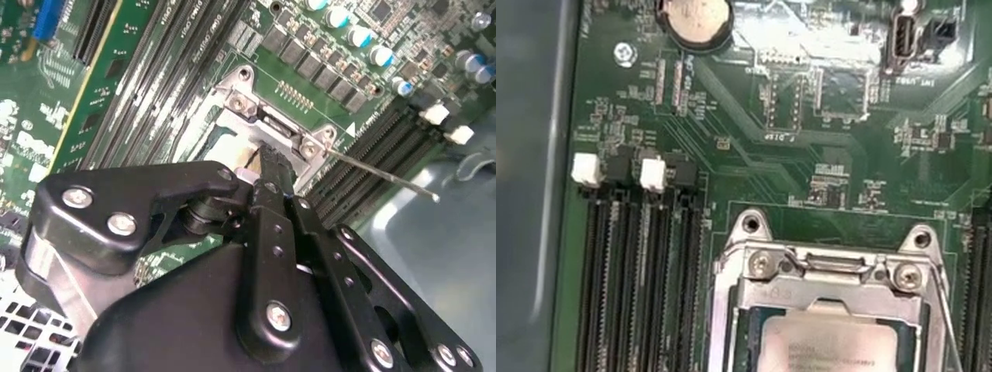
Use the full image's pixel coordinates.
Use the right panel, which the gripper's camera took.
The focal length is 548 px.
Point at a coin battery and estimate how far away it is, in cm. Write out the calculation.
Pixel: (695, 12)
Edge pixels: (656, 15), (733, 15)
Size in pixels = 733 − 656 = 77 px
Real size ≈ 2.4 cm
Distance = focal length × real size / size in pixels = 548 × 2.4 / 77 = 17.1 cm
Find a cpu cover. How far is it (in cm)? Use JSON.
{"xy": [815, 301], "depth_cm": 17.1}
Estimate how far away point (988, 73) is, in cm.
17.7
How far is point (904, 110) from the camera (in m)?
0.178
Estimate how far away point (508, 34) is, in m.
0.144
